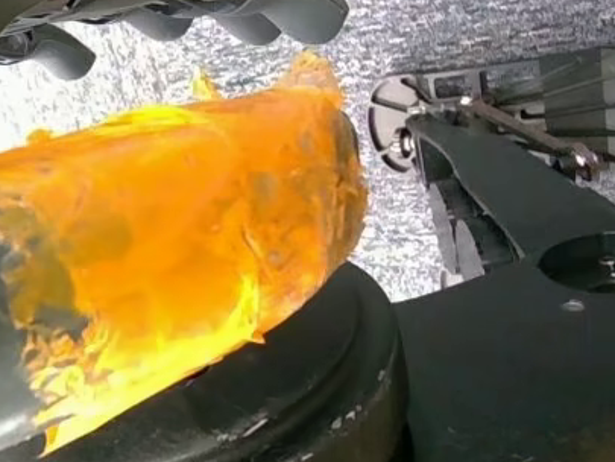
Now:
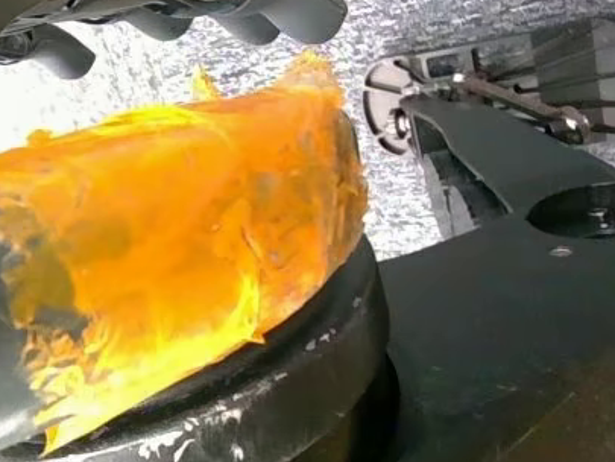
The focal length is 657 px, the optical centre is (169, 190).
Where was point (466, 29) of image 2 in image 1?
[475, 51]
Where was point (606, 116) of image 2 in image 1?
[611, 145]
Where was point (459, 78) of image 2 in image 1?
[466, 101]
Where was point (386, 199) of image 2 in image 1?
[386, 216]
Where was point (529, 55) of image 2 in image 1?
[537, 81]
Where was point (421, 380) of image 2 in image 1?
[436, 443]
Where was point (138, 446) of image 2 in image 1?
out of view
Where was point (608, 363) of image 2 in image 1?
out of view
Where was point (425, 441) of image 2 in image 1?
out of view
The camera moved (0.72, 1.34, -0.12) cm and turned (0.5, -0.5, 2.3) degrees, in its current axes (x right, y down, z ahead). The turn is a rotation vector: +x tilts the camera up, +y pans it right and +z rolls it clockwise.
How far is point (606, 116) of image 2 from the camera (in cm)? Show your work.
Same point in image 1: (611, 145)
Lens distortion: small
Corrected for the turn = (611, 145) rotated by (-0.5, 0.5, -2.3) degrees = (617, 133)
Shift in y = 133 - 116 = 17 px
Pixels from centre = 133 - 190 = -57 px
Depth = (focal length * move down - pixels from centre * move ahead) / shift = (657 * 1.34 - (-57) * (-0.12)) / 17 = (880.38 - 6.84) / 17 = 873.54 / 17 = 51.4 cm
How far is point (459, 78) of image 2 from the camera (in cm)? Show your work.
Same point in image 1: (466, 101)
Lens distortion: small
Corrected for the turn = (466, 101) rotated by (-0.5, 0.5, -2.3) degrees = (469, 95)
Shift in y = 95 - 78 = 17 px
Pixels from centre = 95 - 190 = -95 px
Depth = (focal length * move down - pixels from centre * move ahead) / shift = (657 * 1.34 - (-95) * (-0.12)) / 17 = (880.38 - 11.4) / 17 = 868.98 / 17 = 51.1 cm
